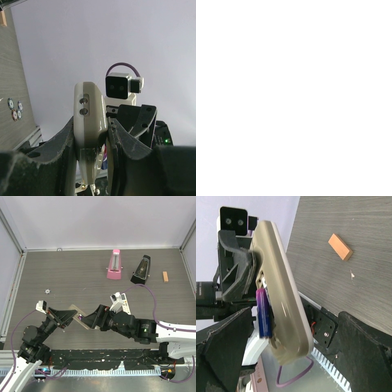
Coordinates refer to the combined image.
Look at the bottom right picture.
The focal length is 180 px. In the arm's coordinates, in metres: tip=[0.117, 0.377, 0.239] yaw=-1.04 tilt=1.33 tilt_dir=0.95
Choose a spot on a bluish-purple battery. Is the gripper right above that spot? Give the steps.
Bluish-purple battery: at (262, 312)
Where the gripper would land: (293, 314)
Error right in the picture ≈ -0.011 m
Error up in the picture ≈ 0.002 m
Picture right, in the arm's axes = (cos(yaw), sin(yaw)) = (cos(-1.04), sin(-1.04)) = (0.506, -0.862)
Picture up, in the arm's axes = (-sin(yaw), cos(yaw)) = (0.862, 0.506)
Move = error right × picture right + error up × picture up = -0.011 × (0.506, -0.862) + 0.002 × (0.862, 0.506) = (-0.004, 0.010) m
Goal = tip + move = (0.117, 0.377) + (-0.004, 0.010) = (0.113, 0.387) m
Length of the move = √((-0.004)² + 0.010²) = 0.011 m
Lined up (within 0.02 m)? 0.011 < 0.02, so yes
